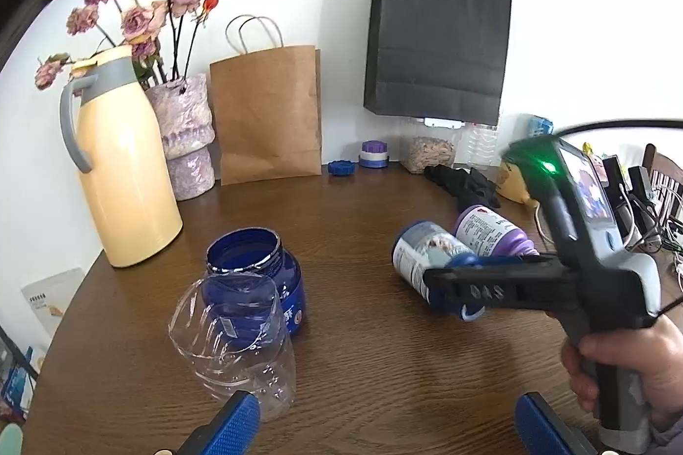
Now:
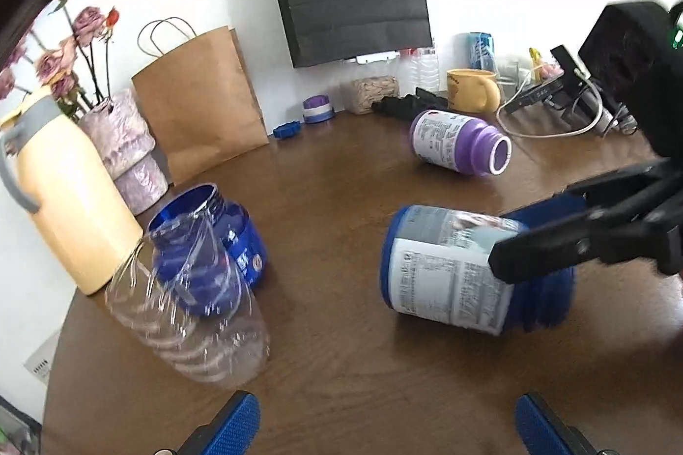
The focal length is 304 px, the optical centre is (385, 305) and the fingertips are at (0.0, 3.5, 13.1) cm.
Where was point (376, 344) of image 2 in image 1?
[386, 421]
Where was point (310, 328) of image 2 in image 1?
[333, 390]
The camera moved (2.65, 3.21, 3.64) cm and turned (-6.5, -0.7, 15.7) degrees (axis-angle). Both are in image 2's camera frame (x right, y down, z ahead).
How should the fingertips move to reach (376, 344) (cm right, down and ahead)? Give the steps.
In image 1: (386, 421)
Lens distortion: small
Corrected for the turn = (386, 421) rotated by (6.5, 0.7, -15.7) degrees = (415, 379)
Disparity in x = 415 - 376 = 39 px
Pixels from centre = 415 - 385 = 30 px
Depth = (focal length · move right - pixels from centre · move ahead) / disparity = (304 · 2.65 - 30 · 3.64) / 39 = (805.6 - 109.2) / 39 = 696.4 / 39 = 17.9 cm
Right of the camera = (x - centre x) · depth / focal length = (376 - 385) · 17.9 / 304 = -0.5 cm
Down from the camera = (y - centre y) · depth / focal length = (344 - 305) · 17.9 / 304 = 2.3 cm
From the fingertips = (right, down, depth) - fingertips = (-0.5, 2.3, 17.9) - (0.0, 3.5, 13.1) = (-0.5, -1.2, 4.8) cm
Is that point where the fingertips would close? no
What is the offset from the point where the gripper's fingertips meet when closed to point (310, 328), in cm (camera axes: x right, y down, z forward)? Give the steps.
In image 1: (333, 390)
Lens distortion: small
Corrected for the turn = (333, 390) rotated by (6.5, 0.7, -15.7) degrees = (358, 364)
Disparity in x = 358 - 310 = 48 px
Pixels from centre = 358 - 385 = -27 px
Depth = (focal length · move right - pixels from centre · move ahead) / disparity = (304 · 2.65 - (-27) · 3.64) / 48 = (805.6 - (-98.28)) / 48 = 903.88 / 48 = 18.8 cm
Right of the camera = (x - centre x) · depth / focal length = (310 - 385) · 18.8 / 304 = -4.6 cm
Down from the camera = (y - centre y) · depth / focal length = (328 - 305) · 18.8 / 304 = 1.4 cm
From the fingertips = (right, down, depth) - fingertips = (-4.6, 1.4, 18.8) - (0.0, 3.5, 13.1) = (-4.6, -2.1, 5.7) cm
Is that point where the fingertips would close? no
